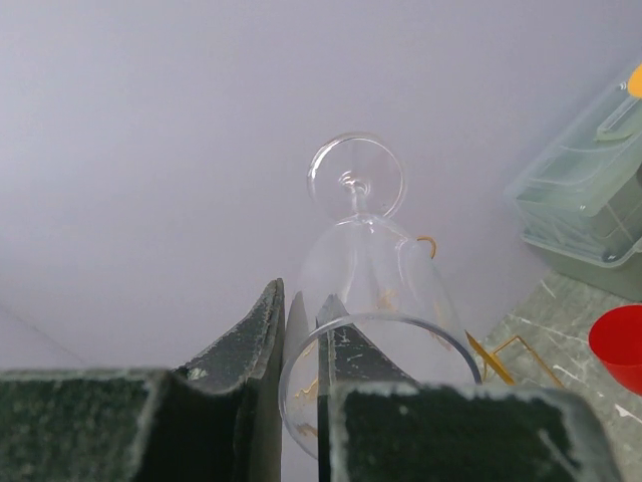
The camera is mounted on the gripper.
Need depth of the surface at (199, 309) from the camera. Reply in plain English.
Depth: 71.7 centimetres.
What's the z-distance of the surface at (196, 289) from the camera? Reply in plain English.
Depth: 70.9 centimetres.
What's the distance to the surface at (387, 289) from the camera position? Reply in plain English.
Roughly 11.7 centimetres from the viewpoint.
